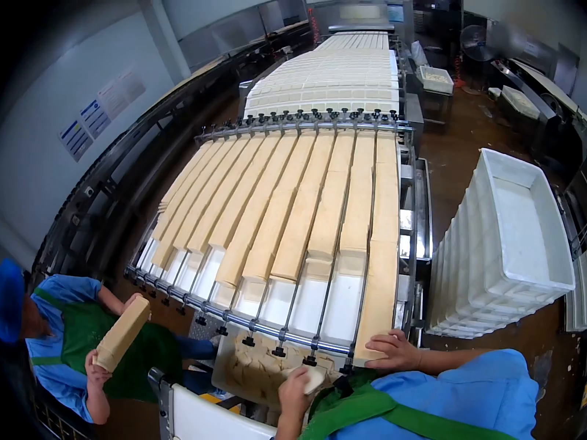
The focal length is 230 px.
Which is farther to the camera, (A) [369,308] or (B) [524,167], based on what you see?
(B) [524,167]

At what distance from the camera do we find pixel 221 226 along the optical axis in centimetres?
80.9

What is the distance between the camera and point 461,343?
3.900ft

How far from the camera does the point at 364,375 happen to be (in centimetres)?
45.1

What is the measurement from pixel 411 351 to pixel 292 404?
0.938 feet

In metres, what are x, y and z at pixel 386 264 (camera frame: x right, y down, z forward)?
(0.245, 0.118, 0.551)

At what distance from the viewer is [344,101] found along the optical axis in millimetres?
1284

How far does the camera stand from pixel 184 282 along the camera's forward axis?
77.2cm

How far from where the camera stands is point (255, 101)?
1560 millimetres

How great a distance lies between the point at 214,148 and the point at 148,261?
68.4 cm

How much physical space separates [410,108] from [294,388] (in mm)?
1622

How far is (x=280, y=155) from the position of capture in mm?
943

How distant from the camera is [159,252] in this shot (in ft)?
2.780

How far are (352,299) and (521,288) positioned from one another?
597 millimetres

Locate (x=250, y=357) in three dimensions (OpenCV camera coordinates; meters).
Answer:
(-0.243, 0.709, 1.006)

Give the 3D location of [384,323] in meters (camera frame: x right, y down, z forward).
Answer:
(0.204, 0.237, 0.446)

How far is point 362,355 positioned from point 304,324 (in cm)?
21.0

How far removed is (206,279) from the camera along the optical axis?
0.752 m

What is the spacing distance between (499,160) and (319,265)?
3.022ft
